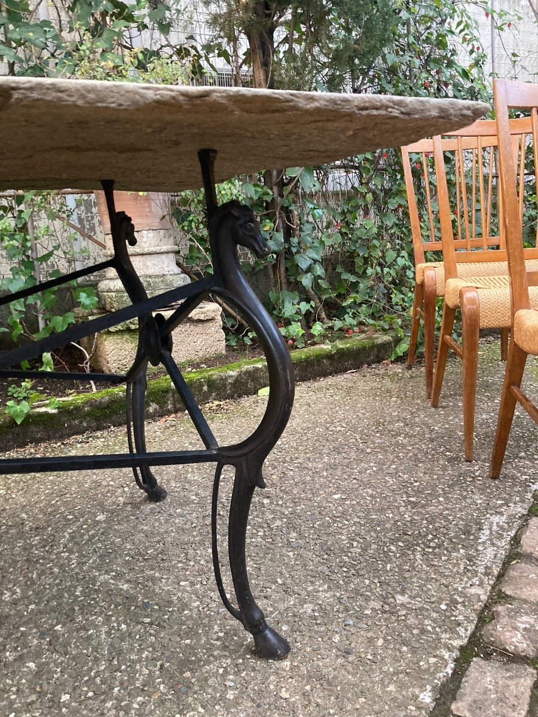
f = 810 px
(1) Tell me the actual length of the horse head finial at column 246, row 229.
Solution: My estimate is 10cm.
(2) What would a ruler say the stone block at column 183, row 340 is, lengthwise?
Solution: 41cm or so.
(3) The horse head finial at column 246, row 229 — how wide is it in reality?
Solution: I'd put it at 5cm.
